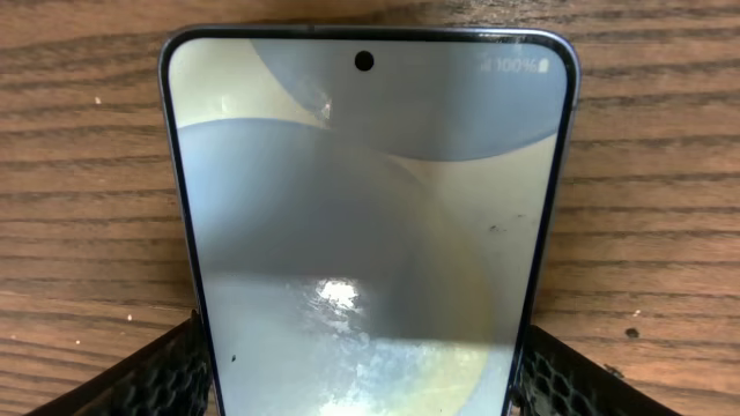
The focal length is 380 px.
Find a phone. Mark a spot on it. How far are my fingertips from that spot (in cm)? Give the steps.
Where the fingertips would meet: pixel (367, 341), depth ≈ 9.5 cm
Phone: pixel (368, 139), depth ≈ 7.4 cm
Forward = object depth − fingertip depth = 7.4 − 9.5 = -2.1 cm
Right of the fingertips ≈ 0.0 cm
Down from the fingertips ≈ -4.7 cm
Total distance = √(forward² + right² + down²) = √((-2.1)² + 0.0² + (-4.7)²) = 5.1 cm
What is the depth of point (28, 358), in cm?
11.2
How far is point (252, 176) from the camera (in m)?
0.077
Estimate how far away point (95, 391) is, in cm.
6.1
